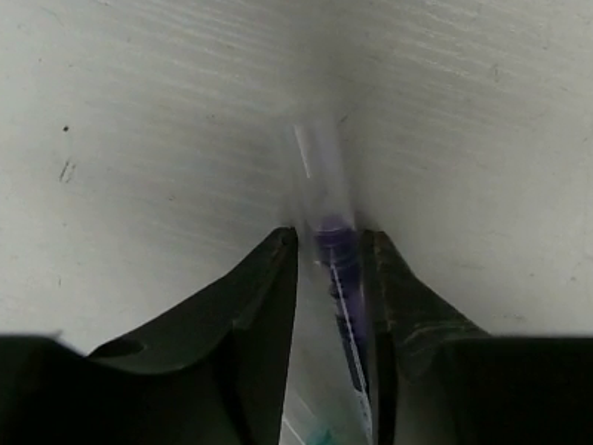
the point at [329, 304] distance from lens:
162 millimeters
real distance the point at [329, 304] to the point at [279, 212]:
31 millimeters
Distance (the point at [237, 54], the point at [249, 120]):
16 millimeters
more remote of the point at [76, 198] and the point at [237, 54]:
the point at [76, 198]
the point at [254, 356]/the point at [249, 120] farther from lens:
the point at [249, 120]
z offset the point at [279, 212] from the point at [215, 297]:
45 millimeters
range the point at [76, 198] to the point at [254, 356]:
77 millimeters
